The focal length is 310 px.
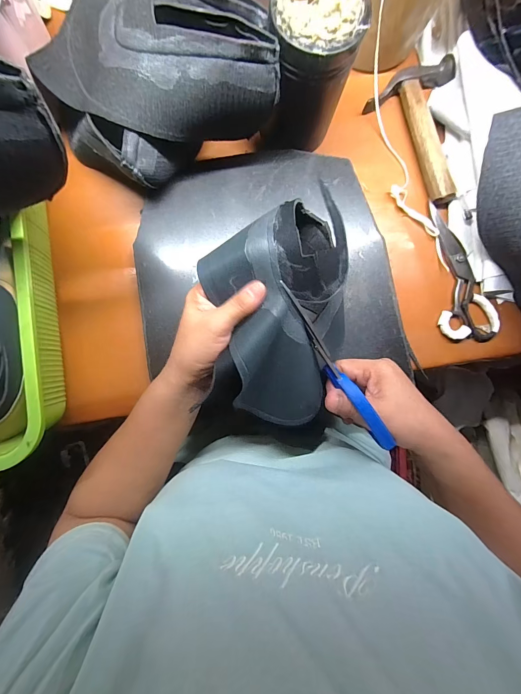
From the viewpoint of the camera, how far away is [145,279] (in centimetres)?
37.1

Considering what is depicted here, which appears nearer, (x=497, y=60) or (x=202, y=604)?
(x=202, y=604)

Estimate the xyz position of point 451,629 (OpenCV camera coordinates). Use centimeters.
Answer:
(11.0, 16.4, 19.9)

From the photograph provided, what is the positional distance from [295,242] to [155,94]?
0.210m

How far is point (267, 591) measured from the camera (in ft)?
0.685

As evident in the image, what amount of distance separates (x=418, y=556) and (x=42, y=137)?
0.394m

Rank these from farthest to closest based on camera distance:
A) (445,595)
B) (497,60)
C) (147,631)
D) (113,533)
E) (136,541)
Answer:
(497,60)
(113,533)
(136,541)
(445,595)
(147,631)

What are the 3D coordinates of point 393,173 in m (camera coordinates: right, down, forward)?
(0.177, -0.237, 0.412)

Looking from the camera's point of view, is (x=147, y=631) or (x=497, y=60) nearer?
(x=147, y=631)

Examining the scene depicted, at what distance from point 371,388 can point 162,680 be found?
0.819ft

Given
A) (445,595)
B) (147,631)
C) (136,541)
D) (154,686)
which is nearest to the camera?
(154,686)

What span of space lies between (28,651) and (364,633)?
202 millimetres

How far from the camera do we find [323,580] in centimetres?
21.9

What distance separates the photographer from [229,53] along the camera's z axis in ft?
0.861

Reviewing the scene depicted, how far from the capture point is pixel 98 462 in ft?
1.025

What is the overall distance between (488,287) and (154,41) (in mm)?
459

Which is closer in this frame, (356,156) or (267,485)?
(267,485)

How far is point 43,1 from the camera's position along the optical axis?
375 mm

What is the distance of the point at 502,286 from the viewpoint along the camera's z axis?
404mm

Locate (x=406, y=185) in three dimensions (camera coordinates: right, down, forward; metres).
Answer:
(0.192, -0.219, 0.409)

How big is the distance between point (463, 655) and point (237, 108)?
0.455 meters

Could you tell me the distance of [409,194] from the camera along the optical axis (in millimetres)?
413

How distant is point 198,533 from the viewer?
24.1 centimetres
